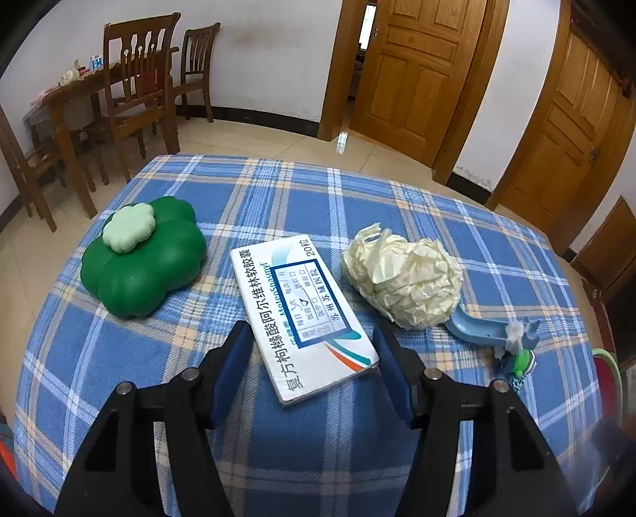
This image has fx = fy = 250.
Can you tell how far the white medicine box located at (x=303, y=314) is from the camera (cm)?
11.2
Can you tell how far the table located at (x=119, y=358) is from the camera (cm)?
9.7
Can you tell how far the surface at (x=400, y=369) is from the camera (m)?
0.080
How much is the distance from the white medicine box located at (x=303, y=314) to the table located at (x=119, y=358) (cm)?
10.9
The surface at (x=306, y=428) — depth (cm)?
9.6
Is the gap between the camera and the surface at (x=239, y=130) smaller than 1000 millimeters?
no
